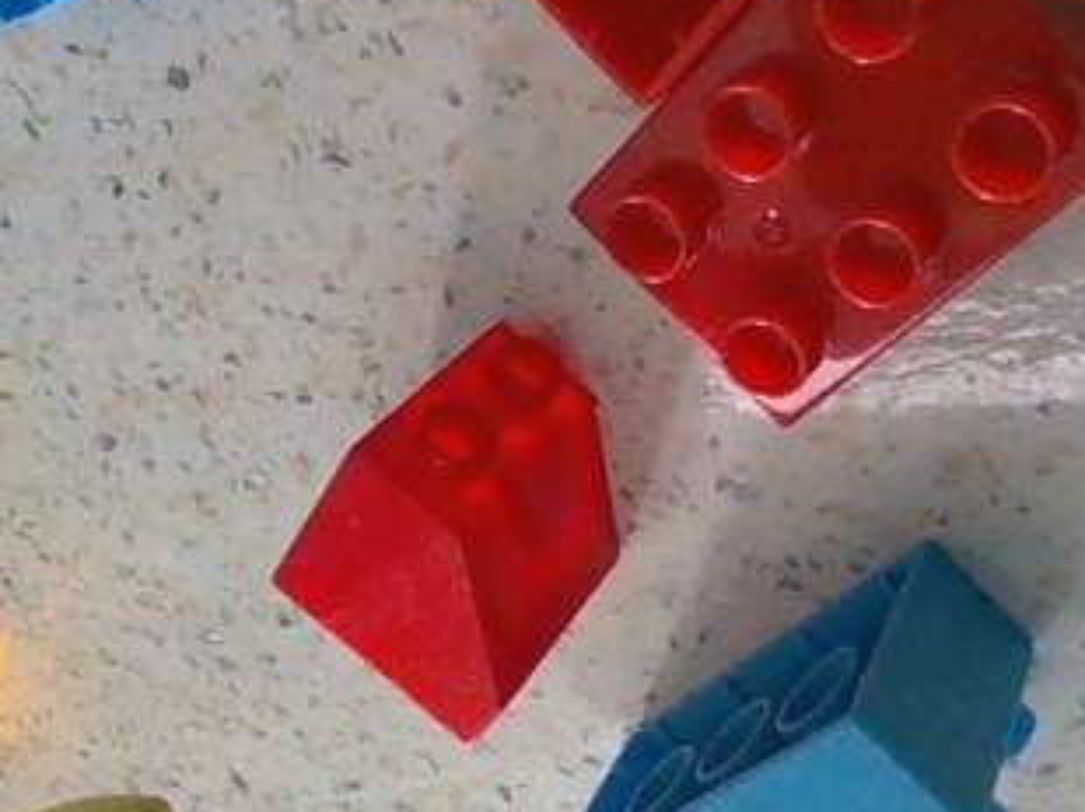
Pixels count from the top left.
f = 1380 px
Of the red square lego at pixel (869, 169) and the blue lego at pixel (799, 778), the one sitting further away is the blue lego.
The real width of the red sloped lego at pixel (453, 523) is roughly 4.2 cm.
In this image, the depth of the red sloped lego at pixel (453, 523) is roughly 15.0 cm.
